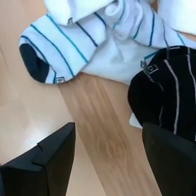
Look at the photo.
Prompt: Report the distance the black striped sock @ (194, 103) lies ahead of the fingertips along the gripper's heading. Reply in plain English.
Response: Along the gripper's pointing direction, the black striped sock @ (194, 103) lies ahead of the fingertips by 2.2 in.

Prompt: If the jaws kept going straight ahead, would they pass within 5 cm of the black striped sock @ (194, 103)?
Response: no

